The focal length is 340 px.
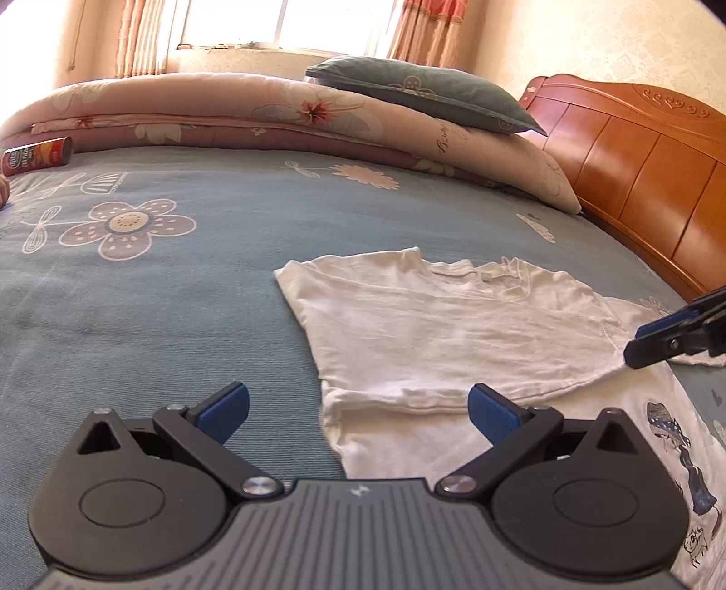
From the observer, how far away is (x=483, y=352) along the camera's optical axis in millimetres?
280

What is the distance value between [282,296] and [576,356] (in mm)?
303

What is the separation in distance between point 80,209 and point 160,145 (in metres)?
0.44

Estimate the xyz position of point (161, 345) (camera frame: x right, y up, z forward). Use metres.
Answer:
(-0.137, -0.027, 0.204)

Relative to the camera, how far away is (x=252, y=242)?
344mm

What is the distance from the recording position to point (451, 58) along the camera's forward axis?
183.3cm

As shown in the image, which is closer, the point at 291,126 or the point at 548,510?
the point at 548,510

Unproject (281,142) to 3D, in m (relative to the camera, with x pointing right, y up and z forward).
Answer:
(-0.189, 0.399, 0.738)

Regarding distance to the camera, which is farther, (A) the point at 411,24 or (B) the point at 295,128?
(A) the point at 411,24

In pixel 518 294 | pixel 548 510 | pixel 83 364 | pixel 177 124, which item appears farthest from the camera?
pixel 177 124

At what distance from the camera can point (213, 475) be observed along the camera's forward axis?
60mm

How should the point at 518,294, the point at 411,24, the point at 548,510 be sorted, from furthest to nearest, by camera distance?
1. the point at 411,24
2. the point at 518,294
3. the point at 548,510

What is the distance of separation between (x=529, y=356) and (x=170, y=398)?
29.5cm

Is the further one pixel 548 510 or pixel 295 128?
pixel 295 128

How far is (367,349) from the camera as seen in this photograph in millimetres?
245

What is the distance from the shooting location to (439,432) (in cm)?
19.8

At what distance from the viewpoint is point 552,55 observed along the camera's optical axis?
4.039ft

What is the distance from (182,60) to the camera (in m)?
1.61

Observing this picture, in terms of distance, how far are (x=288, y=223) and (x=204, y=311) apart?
0.620ft

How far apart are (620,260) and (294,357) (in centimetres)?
90.0

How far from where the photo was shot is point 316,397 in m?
0.20

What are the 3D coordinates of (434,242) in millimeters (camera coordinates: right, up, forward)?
(103, 89, 456)

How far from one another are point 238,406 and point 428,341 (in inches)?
7.33
